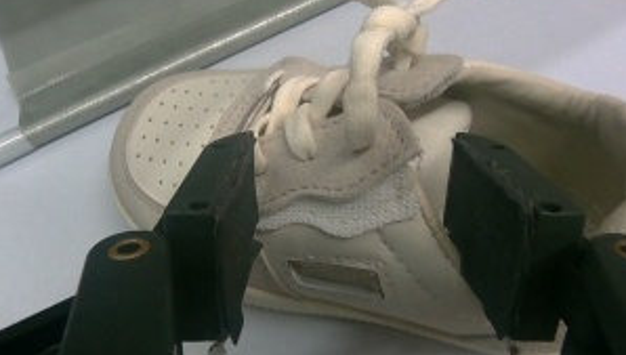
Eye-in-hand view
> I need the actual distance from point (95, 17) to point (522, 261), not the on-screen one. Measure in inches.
9
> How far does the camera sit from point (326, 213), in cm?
10
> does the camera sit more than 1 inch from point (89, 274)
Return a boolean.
true
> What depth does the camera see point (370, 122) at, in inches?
4
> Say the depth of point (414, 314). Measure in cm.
10
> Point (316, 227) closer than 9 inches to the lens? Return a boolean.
true
